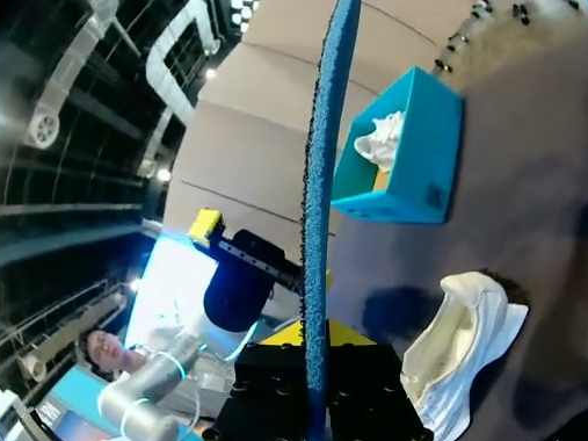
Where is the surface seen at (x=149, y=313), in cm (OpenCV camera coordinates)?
(-115.0, 70.2, 156.4)

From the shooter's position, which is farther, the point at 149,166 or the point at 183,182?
the point at 149,166

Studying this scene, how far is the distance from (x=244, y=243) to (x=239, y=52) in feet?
7.292

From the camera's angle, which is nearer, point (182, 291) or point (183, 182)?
point (182, 291)

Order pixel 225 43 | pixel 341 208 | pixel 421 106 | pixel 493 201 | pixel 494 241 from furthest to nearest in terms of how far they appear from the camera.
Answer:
pixel 225 43, pixel 341 208, pixel 421 106, pixel 493 201, pixel 494 241

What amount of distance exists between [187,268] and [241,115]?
1.262 meters

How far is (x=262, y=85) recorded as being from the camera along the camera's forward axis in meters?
1.777

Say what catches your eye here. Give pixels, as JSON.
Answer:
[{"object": "insole", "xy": [320, 176]}]

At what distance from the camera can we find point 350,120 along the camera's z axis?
6.170ft

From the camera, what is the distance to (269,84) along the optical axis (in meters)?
1.794

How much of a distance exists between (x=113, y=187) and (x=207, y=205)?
4.342 meters

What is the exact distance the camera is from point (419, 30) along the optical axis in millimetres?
1578

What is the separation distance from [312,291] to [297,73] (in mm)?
2230

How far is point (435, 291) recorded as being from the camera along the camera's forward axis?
35.5 centimetres

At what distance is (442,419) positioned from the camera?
172 mm

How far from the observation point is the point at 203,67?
17.012 feet

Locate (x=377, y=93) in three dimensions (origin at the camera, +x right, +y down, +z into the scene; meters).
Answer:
(0.769, -1.232, 2.023)

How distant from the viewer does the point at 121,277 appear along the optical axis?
16.958 feet
